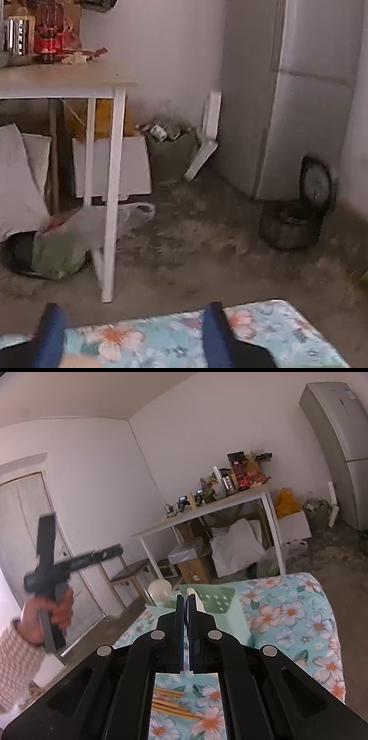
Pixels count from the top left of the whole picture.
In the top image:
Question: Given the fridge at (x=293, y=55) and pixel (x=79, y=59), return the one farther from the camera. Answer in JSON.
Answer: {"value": "fridge at (x=293, y=55)"}

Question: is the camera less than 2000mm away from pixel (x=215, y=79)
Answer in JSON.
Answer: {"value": false}

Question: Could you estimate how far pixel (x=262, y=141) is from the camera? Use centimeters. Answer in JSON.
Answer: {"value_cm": 211.7}

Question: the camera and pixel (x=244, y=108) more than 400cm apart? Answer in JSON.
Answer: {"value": false}

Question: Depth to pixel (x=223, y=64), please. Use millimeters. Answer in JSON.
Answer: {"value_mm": 2385}

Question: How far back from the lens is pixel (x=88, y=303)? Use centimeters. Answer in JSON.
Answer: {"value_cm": 122.3}

